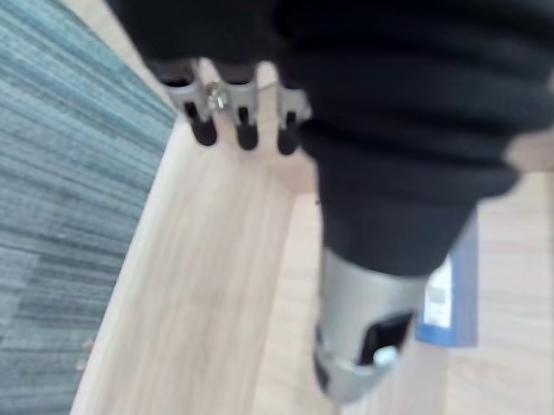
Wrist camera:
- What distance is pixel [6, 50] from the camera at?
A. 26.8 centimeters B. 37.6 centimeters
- B
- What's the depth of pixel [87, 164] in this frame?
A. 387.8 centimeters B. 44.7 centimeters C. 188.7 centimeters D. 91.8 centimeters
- B
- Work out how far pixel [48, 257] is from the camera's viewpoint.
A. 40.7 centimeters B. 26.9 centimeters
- A
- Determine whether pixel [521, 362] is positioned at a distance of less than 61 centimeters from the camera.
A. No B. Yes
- B
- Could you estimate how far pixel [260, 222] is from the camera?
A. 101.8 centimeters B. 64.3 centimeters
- B
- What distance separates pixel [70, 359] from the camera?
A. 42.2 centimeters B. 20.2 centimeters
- A
